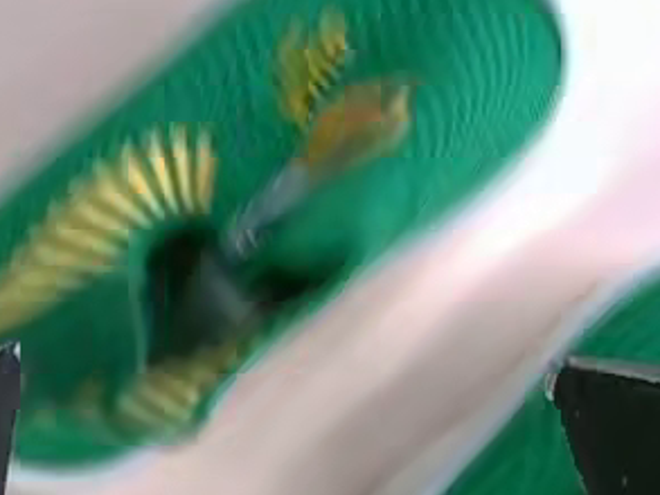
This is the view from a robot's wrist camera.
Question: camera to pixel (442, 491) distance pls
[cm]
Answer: Close to 17.6 centimetres.

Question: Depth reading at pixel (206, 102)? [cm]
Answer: Its depth is about 16.9 centimetres.

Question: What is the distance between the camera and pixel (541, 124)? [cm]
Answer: I'd say 19.8 centimetres.

